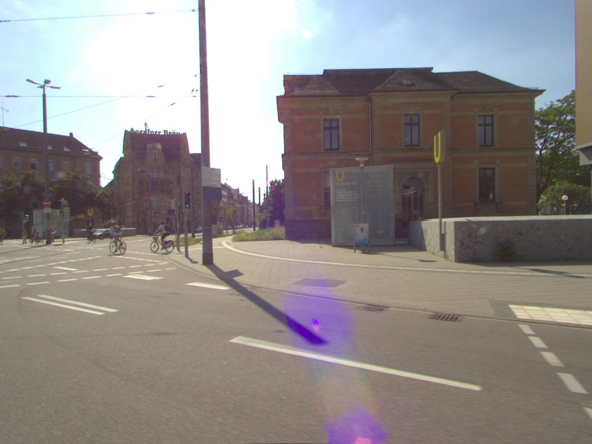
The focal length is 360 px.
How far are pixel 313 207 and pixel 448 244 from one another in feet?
54.5

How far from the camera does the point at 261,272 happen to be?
38.8 ft

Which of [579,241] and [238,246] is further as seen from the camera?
[238,246]

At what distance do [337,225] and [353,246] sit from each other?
1.43 metres

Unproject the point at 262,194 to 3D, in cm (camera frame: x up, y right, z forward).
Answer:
(541, -671, 7363)

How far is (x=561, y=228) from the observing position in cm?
1193

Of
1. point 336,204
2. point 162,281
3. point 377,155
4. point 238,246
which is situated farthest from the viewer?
point 377,155

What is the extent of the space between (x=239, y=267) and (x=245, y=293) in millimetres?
4632

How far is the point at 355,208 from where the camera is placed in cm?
2016

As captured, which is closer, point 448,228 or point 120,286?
point 120,286

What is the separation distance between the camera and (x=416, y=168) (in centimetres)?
2838

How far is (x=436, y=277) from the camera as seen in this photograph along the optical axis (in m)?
9.86

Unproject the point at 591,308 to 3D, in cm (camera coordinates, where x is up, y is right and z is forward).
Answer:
(-149, 527, 663)

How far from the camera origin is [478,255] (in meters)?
12.2

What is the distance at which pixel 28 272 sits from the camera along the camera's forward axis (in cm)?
1190

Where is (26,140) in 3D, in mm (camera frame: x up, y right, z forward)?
(14804, -50928, 67371)

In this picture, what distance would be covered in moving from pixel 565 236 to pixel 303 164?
19.5m

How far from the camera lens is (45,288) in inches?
354

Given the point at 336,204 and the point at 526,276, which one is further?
the point at 336,204

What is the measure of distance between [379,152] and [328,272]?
62.4 ft

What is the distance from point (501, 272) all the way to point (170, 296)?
28.8ft

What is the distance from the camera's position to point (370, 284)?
30.5ft

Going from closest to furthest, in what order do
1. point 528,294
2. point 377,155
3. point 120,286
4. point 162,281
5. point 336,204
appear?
point 528,294
point 120,286
point 162,281
point 336,204
point 377,155
